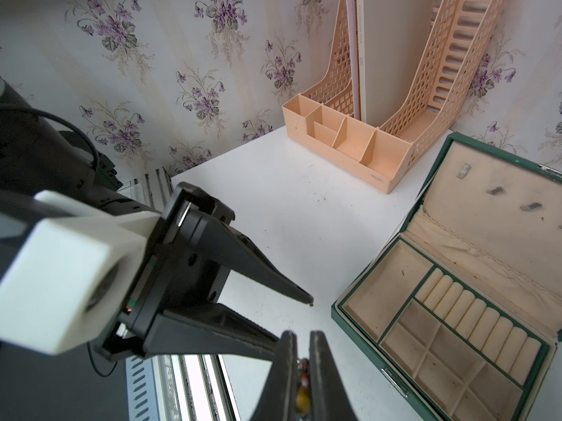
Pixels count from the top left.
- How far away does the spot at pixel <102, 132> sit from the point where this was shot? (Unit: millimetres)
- The depth is 581 mm.
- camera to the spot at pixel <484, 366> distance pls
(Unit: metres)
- 0.276 m from the camera.
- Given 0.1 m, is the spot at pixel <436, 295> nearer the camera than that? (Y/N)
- N
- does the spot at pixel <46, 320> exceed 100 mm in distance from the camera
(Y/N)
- N
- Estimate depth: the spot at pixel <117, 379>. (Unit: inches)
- The camera is 15.7 in from the spot at pixel <117, 379>.
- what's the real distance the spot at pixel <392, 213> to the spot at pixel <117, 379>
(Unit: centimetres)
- The distance is about 56.0 cm.
